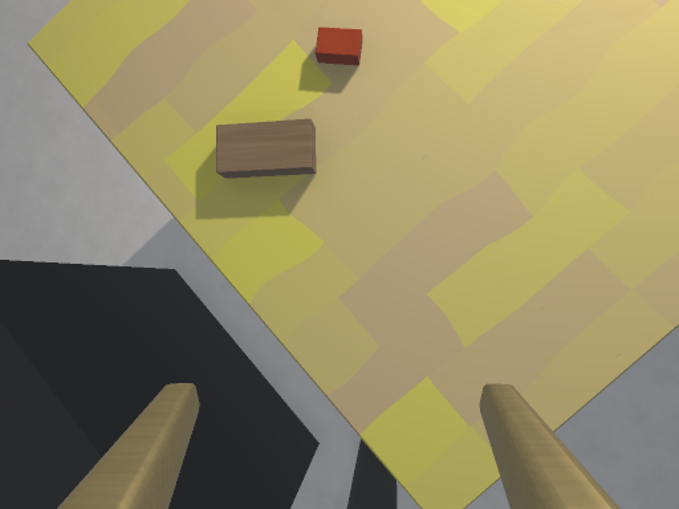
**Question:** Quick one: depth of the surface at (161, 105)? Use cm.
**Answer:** 38.8 centimeters

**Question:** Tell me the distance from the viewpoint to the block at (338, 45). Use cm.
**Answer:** 35.3 centimeters

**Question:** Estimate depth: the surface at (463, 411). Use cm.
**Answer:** 34.0 centimeters

